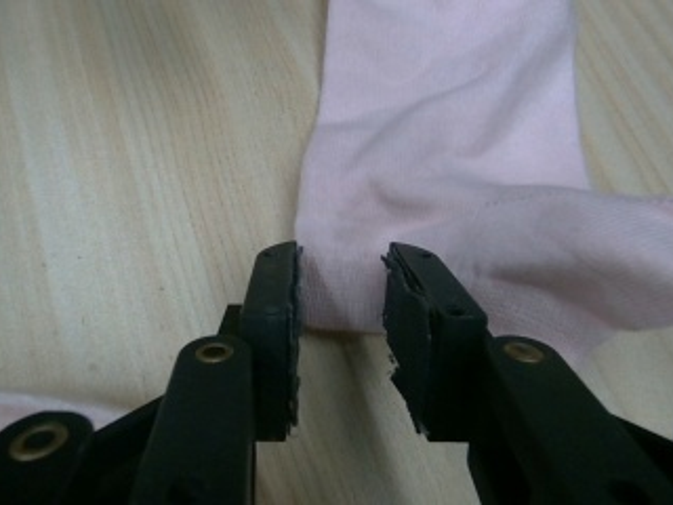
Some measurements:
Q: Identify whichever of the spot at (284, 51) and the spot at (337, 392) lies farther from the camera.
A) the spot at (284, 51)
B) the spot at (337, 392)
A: A)
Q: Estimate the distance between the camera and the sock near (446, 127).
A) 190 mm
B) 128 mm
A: B)
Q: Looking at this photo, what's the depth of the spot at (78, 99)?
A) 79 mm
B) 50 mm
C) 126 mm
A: C)
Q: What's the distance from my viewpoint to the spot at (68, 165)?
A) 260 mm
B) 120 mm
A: B)
